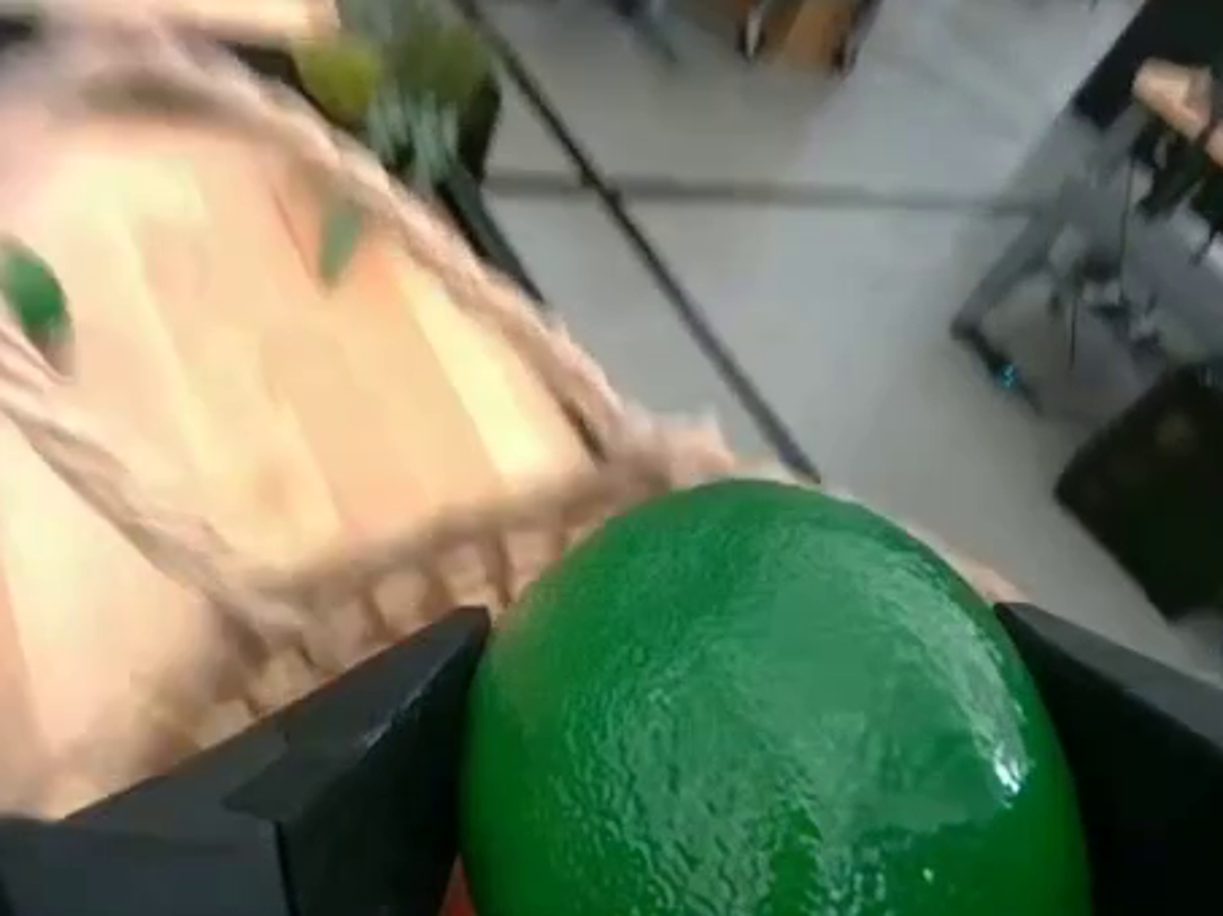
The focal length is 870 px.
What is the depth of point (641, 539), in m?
0.09
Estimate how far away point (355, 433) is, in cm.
47.0
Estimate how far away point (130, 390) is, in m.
0.43
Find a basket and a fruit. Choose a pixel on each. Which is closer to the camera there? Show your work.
Basket: at (314, 617), depth ~ 19.3 cm
Fruit: at (770, 795), depth ~ 6.8 cm
Depths: 6.8 < 19.3
Closer: fruit
